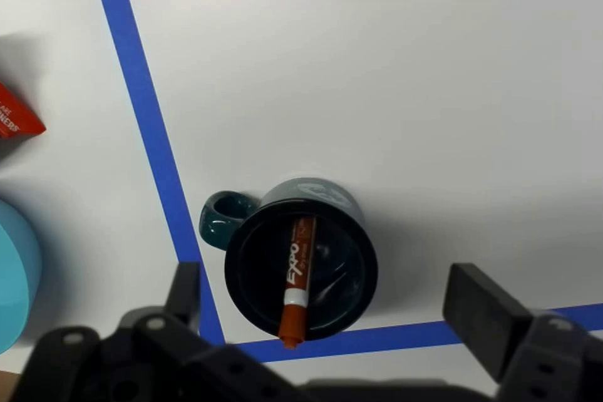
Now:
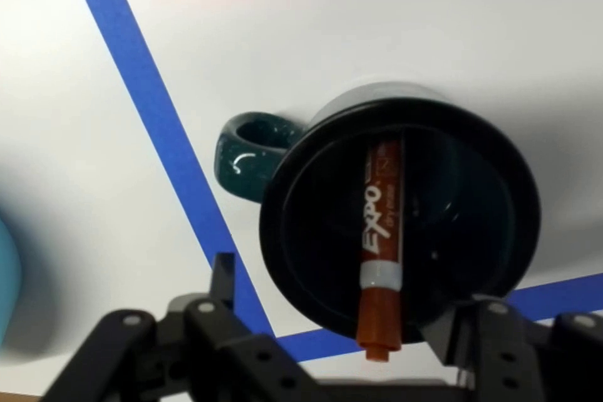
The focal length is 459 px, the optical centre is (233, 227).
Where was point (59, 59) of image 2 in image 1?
[103, 130]
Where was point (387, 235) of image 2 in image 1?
[301, 274]
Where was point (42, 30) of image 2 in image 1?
[95, 110]
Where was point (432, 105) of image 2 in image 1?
[327, 207]
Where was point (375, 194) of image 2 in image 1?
[295, 248]
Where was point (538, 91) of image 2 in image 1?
[405, 199]
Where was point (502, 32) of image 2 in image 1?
[386, 162]
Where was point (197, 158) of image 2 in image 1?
[189, 210]
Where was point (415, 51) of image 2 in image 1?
[335, 164]
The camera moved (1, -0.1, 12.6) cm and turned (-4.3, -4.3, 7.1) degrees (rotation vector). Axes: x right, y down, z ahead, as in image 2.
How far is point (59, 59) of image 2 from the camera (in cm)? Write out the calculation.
In image 1: (103, 130)
Lens distortion: small
Without the rotation = (103, 130) rotated by (4.3, 4.3, -7.1) degrees = (125, 111)
Shift in x = 125 - 59 = 66 px
Pixels from centre = 125 - 233 = -108 px
Depth = (focal length * move right - pixels from centre * move ahead) / shift = (459 * 1 - (-108) * 12.6) / 66 = (459 - (-1360.8)) / 66 = 1819.8 / 66 = 27.6 cm
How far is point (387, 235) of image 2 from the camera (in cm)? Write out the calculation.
In image 1: (301, 274)
Lens distortion: small
Without the rotation = (301, 274) rotated by (4.3, 4.3, -7.1) degrees = (339, 229)
Shift in x = 339 - 387 = -48 px
Pixels from centre = 339 - 233 = 106 px
Depth = (focal length * move right - pixels from centre * move ahead) / shift = (459 * 1 - 106 * 12.6) / (-48) = (459 - 1335.6) / (-48) = -876.6 / (-48) = 18.3 cm
